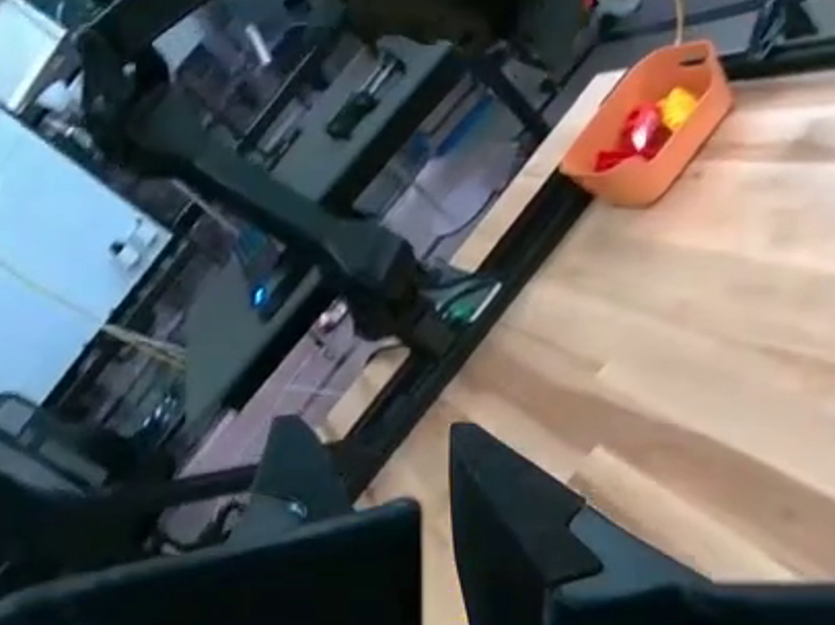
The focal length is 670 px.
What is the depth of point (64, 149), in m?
2.90
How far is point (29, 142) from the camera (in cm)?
282.0
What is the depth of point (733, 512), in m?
0.38
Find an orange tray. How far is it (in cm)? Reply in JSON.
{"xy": [632, 186], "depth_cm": 60.4}
